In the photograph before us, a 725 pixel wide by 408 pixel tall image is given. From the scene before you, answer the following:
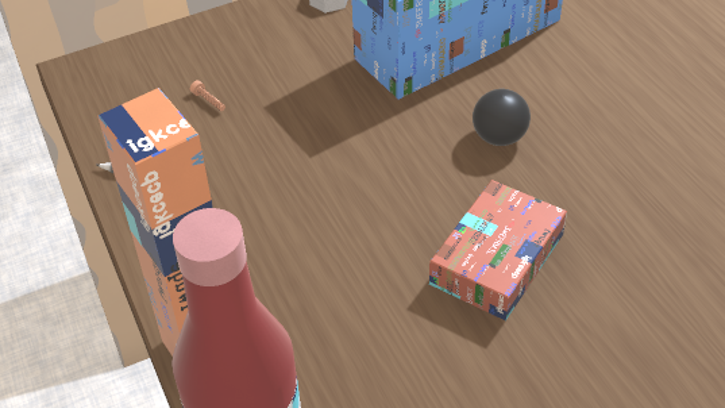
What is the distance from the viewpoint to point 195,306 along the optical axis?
18.16 inches

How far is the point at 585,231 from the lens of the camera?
0.741 metres

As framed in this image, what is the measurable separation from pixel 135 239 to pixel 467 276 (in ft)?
0.716

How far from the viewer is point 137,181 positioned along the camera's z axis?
0.523 meters

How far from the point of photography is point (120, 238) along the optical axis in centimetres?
74.7

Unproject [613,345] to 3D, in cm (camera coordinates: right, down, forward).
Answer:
(15.9, 9.0, 67.8)

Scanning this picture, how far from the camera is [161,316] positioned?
0.645 m

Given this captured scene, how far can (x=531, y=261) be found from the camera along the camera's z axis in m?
0.691

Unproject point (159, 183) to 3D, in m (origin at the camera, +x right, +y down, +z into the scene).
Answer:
(-0.103, -0.011, 0.527)

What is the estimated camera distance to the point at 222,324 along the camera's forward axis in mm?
466

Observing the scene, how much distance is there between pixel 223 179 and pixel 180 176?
0.252 meters

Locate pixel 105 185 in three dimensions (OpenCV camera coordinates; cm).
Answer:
(-19.5, -1.4, 78.2)

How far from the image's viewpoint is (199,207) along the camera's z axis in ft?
1.824

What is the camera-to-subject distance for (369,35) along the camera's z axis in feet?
2.722

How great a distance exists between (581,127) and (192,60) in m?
0.325
